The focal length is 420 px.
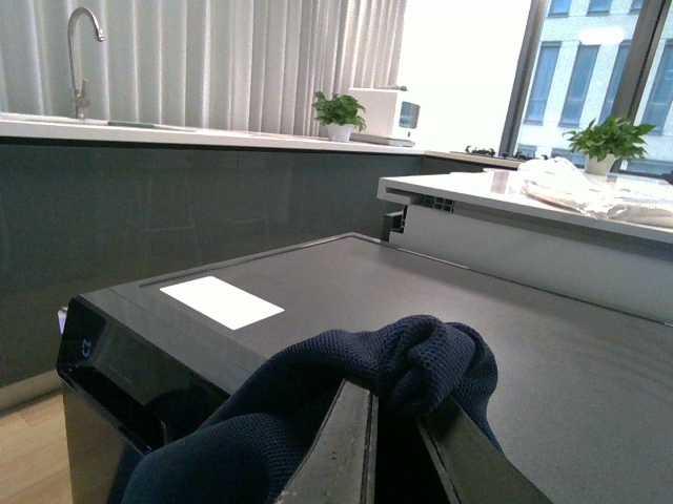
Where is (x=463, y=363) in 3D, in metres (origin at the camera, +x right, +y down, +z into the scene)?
(0.025, 0.021, 0.082)

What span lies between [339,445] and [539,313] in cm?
58.0

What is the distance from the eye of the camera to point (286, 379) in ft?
0.321

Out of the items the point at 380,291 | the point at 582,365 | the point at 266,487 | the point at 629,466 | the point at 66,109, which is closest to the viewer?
the point at 266,487

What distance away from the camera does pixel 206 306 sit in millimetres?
456

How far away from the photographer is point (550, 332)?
51.5 cm

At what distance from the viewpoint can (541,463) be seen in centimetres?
29.4

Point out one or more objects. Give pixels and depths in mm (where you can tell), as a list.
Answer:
- leafy potted plant (339, 110)
- curved chrome faucet (73, 63)
- crumpled white cloth (589, 184): 778 mm
- clothes (421, 352): 79 mm
- blank white rectangular label (222, 302): 470 mm
- pale counter (211, 135)

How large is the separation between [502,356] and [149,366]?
34.9 cm

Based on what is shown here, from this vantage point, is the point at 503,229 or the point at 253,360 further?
the point at 503,229

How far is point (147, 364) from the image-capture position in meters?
0.373

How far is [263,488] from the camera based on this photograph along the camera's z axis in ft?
0.300

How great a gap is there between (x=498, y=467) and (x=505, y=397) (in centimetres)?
34.3

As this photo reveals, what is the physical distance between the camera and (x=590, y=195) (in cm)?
67.8

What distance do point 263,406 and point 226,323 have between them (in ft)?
1.101

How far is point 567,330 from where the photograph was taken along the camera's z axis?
0.529 m

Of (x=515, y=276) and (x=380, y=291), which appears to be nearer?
(x=380, y=291)

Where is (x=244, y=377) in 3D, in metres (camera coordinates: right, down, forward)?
(-0.075, 0.097, 0.337)
